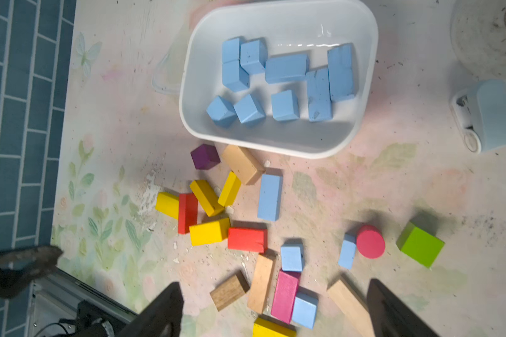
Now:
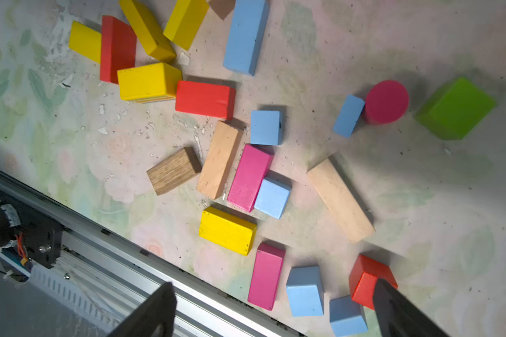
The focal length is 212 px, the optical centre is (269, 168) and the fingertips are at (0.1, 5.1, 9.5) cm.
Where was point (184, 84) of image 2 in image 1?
[233, 230]
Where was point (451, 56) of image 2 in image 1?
[410, 201]
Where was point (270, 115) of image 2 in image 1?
[294, 250]
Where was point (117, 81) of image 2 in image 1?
[188, 232]
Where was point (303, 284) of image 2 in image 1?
out of view
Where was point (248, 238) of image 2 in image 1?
out of view
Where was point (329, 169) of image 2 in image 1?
[342, 288]
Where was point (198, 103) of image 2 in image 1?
[243, 243]
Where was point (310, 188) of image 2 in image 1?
[332, 300]
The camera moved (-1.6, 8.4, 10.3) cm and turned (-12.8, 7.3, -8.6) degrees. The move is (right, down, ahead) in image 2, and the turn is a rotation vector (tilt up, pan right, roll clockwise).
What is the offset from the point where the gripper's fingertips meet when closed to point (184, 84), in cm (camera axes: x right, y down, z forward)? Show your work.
Match in image 1: (233, 230)
Lens distortion: small, but non-square pixels can throw off triangulation
Depth ≈ 21.5 cm
Right of the camera ≈ -8.6 cm
Down from the camera ≈ -8.0 cm
From the fingertips = (right, down, depth) - fingertips = (-8.6, -8.0, 21.5) - (0.1, 5.1, 9.5) = (-8.7, -13.1, 12.0) cm
Between the fingers? no
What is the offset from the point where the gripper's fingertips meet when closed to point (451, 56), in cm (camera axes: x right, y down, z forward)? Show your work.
Match in image 1: (410, 201)
Lens distortion: small, but non-square pixels can throw off triangulation
Depth ≈ 17.1 cm
Right of the camera ≈ 14.7 cm
Down from the camera ≈ -8.5 cm
From the fingertips = (right, down, depth) - fingertips = (14.7, -8.5, 17.1) - (0.1, 5.1, 9.5) = (14.6, -13.6, 7.6) cm
Between the fingers? no
